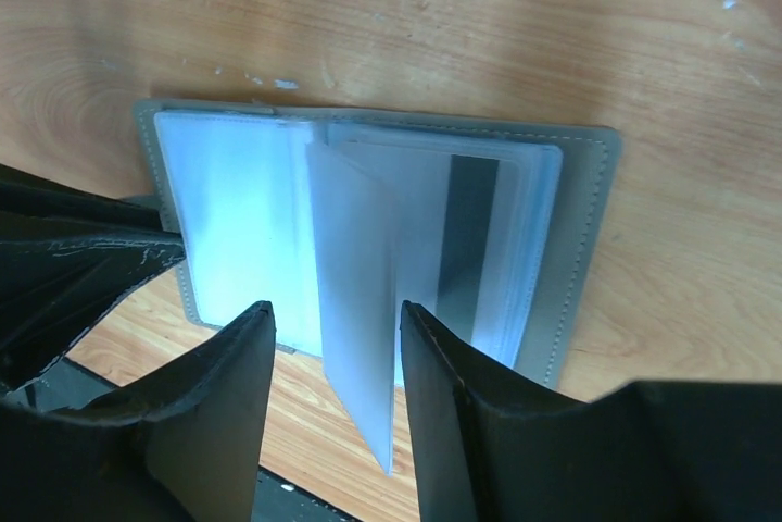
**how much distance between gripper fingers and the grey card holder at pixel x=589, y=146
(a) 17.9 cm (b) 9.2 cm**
b

